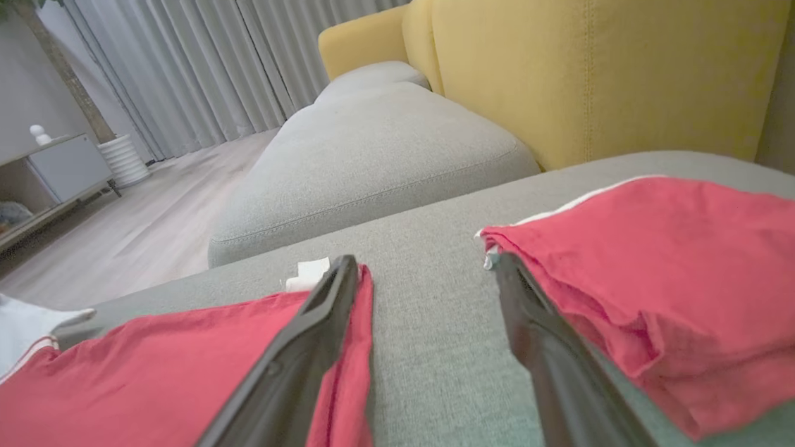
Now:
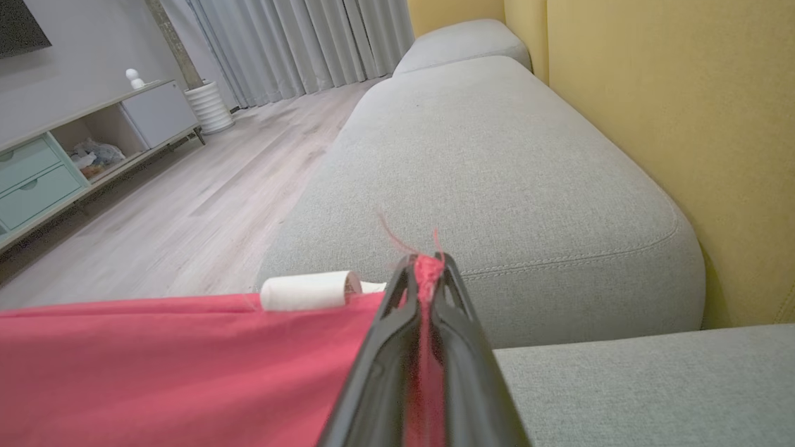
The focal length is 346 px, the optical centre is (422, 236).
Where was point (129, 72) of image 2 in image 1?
[33, 129]
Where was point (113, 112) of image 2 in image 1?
[17, 167]
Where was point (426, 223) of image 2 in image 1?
[348, 168]
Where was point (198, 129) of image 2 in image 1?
[112, 182]
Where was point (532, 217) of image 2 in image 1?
[422, 152]
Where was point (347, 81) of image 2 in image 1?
[269, 126]
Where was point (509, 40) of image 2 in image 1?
[411, 72]
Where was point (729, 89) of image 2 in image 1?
[527, 54]
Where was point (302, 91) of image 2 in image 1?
[222, 138]
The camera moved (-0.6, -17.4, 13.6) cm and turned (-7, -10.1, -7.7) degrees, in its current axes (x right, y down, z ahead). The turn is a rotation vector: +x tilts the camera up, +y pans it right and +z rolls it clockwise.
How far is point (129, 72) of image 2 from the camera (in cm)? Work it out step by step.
In image 1: (33, 129)
Lens distortion: too large to triangulate
Depth ~ 226.4 cm
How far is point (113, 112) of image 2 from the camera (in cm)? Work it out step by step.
In image 1: (17, 167)
Lens distortion: too large to triangulate
Depth ~ 203.0 cm
